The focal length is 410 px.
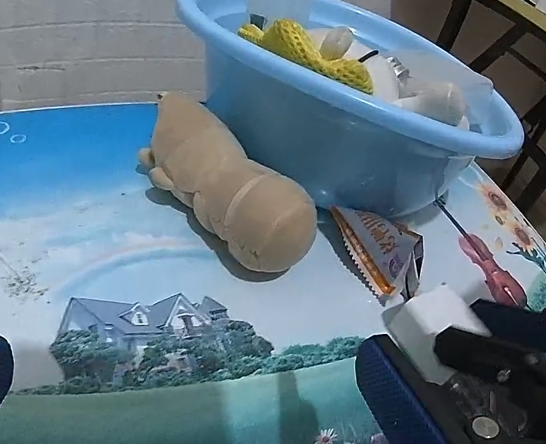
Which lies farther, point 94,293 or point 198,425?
point 94,293

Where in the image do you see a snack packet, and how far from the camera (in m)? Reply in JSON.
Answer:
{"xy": [381, 246], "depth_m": 0.214}

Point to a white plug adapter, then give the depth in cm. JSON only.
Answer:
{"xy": [434, 319], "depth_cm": 18.1}

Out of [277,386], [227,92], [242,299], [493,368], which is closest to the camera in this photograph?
[493,368]

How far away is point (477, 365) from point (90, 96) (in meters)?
0.78

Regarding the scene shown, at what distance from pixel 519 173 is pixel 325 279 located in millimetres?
1747

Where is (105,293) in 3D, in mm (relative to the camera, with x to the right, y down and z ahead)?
(-75, 33, 171)

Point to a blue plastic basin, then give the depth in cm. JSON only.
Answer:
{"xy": [354, 146], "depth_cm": 19.8}

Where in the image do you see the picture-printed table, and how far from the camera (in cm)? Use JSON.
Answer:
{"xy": [21, 293], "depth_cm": 15.5}

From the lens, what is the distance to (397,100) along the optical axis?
0.19 metres

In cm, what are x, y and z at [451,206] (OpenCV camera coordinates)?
(15.1, -1.2, 32.0)

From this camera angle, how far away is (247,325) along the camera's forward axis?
7.20 inches

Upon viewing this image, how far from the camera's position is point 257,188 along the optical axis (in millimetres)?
184

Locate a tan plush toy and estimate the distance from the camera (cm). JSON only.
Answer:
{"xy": [234, 186], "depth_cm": 18.7}

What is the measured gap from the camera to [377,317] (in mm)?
210

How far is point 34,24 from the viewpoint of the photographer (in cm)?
56.0

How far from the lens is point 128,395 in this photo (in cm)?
14.1

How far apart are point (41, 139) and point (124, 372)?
6.75 inches

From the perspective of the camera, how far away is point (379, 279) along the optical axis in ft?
0.71

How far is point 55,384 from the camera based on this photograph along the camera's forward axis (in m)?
0.13

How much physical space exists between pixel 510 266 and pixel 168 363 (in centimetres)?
27.1
